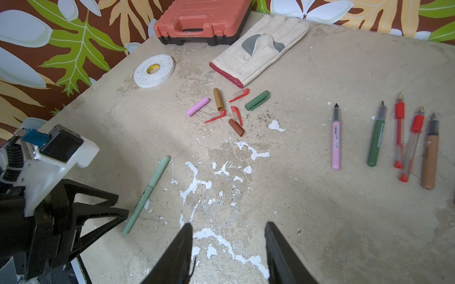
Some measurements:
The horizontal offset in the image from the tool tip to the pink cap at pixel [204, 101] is 53 millimetres to the left.
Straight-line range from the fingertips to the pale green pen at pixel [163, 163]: 246 millimetres.
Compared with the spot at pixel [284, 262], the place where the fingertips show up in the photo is higher.
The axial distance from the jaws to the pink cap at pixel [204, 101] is 300 millimetres.
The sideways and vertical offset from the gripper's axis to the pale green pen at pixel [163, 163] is 124 millimetres to the left and 85 millimetres down.
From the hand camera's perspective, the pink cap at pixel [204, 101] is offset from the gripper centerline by 3 millimetres up.
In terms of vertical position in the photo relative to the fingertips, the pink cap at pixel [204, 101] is further up.
